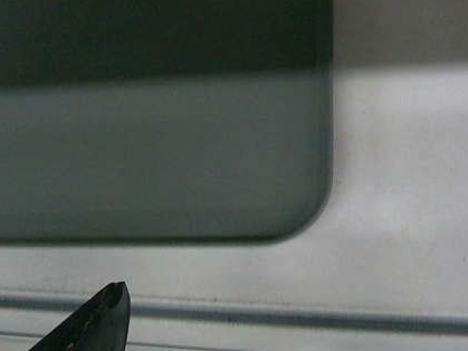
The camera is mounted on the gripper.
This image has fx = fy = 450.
The left-right offset of the tray @ <114, 97> with respect to the end effector is 10 cm to the left.
The along-axis distance from the fingertips to the tray @ <114, 97> works out to 18 cm.
